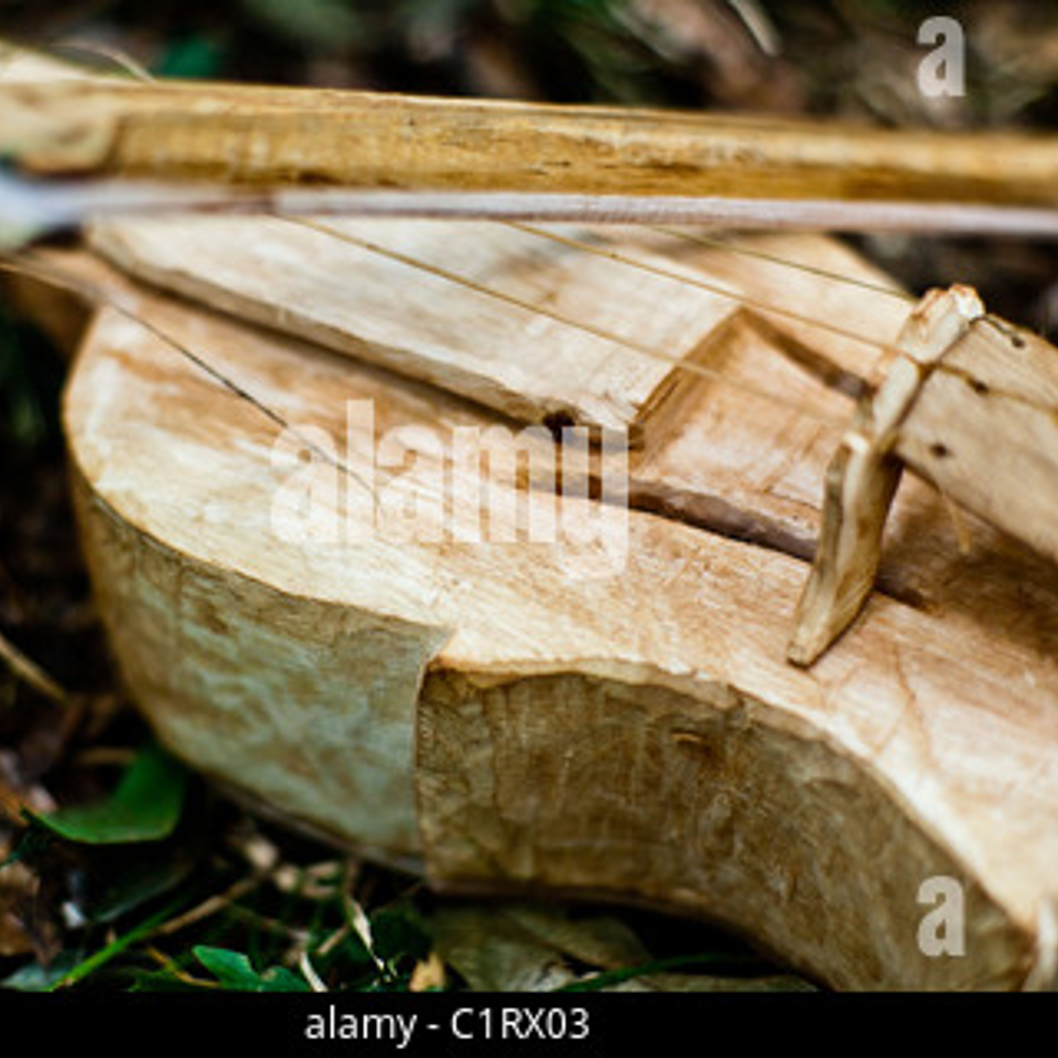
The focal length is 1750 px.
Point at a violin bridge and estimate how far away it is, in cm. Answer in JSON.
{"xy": [871, 474], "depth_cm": 21.7}
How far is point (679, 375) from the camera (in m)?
0.251
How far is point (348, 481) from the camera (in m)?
0.249
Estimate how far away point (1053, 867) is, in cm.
20.8
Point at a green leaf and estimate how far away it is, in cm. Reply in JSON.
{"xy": [130, 805], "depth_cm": 28.2}
